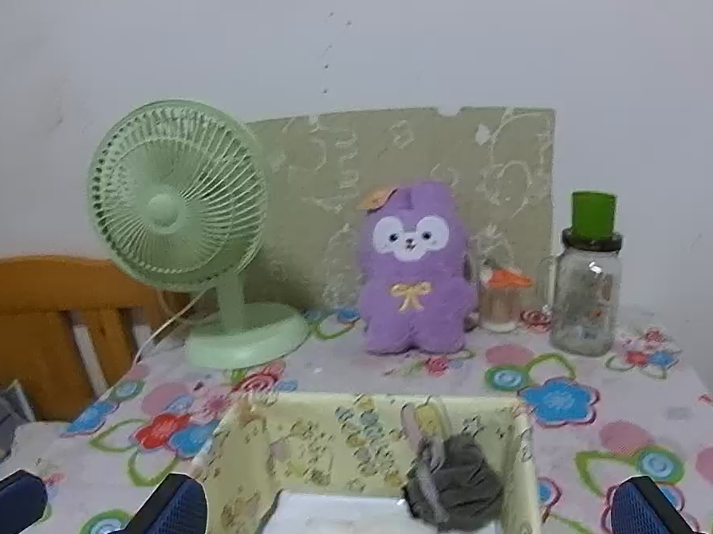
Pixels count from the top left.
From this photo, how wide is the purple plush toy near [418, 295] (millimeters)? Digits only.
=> 125
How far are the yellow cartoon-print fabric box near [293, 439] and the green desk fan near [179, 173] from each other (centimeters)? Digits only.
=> 29.7
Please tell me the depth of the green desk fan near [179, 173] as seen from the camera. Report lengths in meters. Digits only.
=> 0.438
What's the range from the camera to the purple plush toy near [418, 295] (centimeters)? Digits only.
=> 56.7
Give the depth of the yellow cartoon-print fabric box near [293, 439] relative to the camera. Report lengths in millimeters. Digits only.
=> 343
